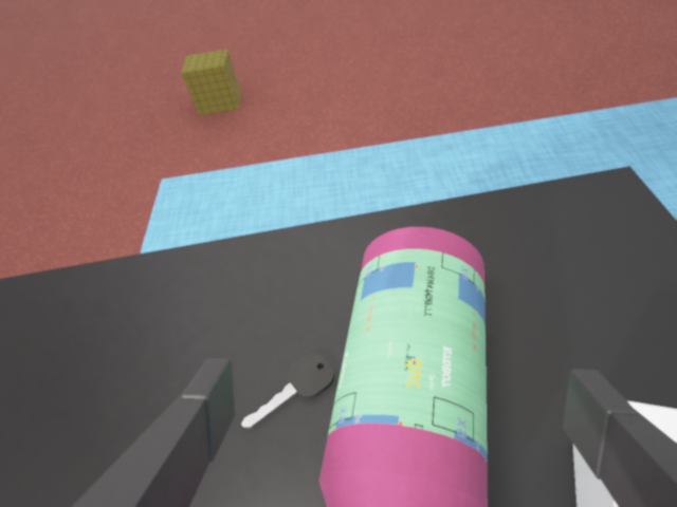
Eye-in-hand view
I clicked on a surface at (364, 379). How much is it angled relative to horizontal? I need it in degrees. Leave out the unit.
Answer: 31
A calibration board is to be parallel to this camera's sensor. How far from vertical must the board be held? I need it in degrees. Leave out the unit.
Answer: 48
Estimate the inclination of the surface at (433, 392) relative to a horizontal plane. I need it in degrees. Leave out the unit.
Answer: 19
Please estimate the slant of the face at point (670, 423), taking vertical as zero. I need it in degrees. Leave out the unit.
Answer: 90
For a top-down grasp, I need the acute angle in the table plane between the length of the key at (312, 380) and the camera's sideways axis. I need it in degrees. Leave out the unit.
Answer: 37
